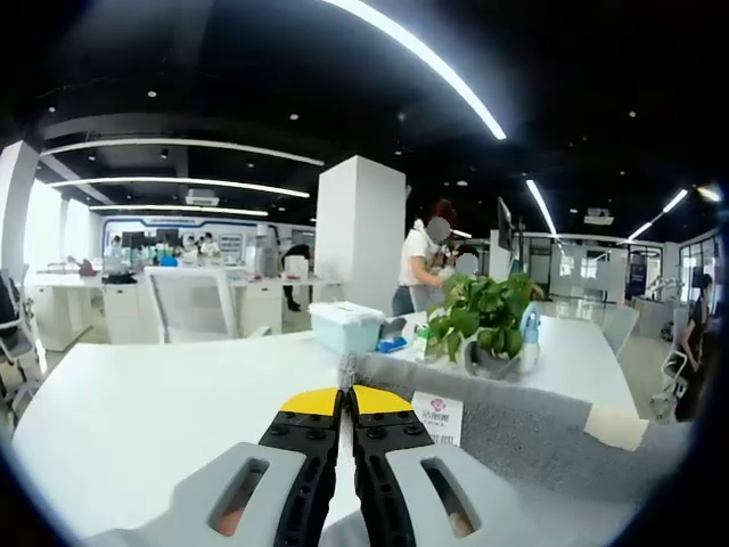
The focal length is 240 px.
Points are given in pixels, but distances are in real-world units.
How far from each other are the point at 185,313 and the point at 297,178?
4.435 meters

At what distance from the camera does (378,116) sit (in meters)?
2.543

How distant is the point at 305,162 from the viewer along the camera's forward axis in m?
3.968

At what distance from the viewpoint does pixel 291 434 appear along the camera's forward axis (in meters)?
0.064

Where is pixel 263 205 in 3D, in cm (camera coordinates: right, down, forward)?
(-231.1, -180.6, 565.5)

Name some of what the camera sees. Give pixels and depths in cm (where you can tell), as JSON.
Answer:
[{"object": "white table", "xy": [148, 410]}, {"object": "white label", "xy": [437, 417]}, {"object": "pale blue box", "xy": [347, 325], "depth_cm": 69.1}, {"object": "potted plant", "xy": [484, 325], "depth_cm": 59.3}, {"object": "grey towel", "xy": [535, 427], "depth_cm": 9.2}, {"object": "white chair", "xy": [188, 308], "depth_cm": 84.9}]

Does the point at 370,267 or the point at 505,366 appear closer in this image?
the point at 505,366

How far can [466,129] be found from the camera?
8.252 ft

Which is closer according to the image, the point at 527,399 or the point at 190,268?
the point at 527,399

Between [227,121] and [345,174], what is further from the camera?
[345,174]

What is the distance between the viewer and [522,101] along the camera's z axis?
64.01 inches

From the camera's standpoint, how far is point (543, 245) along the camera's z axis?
509.6 centimetres

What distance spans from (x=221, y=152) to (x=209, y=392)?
4.112m

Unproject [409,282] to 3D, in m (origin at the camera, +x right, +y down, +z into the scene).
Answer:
(0.384, 0.036, 1.663)

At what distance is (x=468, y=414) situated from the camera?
0.106 meters

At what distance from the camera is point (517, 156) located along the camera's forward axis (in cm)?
278.6

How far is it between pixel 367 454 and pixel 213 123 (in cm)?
367.8

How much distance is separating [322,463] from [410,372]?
0.080 m
